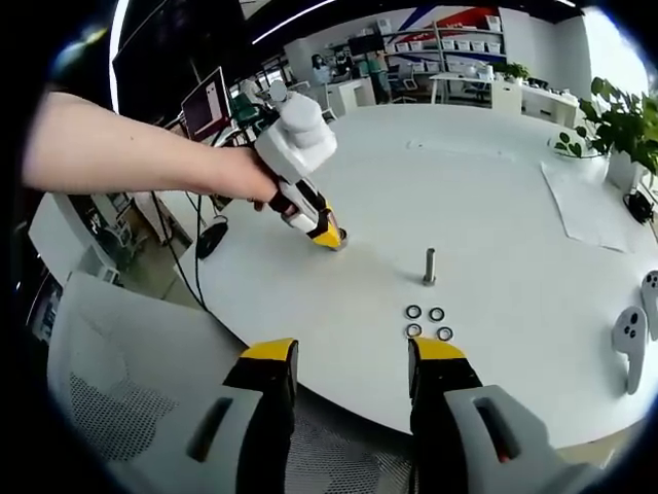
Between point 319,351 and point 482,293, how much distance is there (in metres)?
0.211

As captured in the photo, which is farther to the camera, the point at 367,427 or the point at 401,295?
the point at 401,295

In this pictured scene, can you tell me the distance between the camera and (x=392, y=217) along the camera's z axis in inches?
14.18

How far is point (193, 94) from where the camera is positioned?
0.541 metres

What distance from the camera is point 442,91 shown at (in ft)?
11.614

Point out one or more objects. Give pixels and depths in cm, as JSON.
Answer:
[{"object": "upright stud", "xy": [429, 266], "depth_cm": 23.5}]

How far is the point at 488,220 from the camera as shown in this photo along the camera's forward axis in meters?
0.297

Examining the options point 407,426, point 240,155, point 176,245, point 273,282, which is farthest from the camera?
point 176,245

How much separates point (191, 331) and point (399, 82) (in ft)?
17.253

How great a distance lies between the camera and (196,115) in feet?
1.976

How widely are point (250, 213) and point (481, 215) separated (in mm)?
511

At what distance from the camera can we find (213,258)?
42.6cm

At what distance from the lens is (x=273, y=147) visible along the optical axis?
18.6cm

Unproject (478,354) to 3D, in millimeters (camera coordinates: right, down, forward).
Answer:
(143, 117, 180)

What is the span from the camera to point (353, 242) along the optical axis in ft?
1.131

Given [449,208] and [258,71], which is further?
[258,71]

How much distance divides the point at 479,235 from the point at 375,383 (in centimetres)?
25.2

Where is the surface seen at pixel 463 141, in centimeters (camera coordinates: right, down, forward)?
(33.8, -29.8, 50.7)
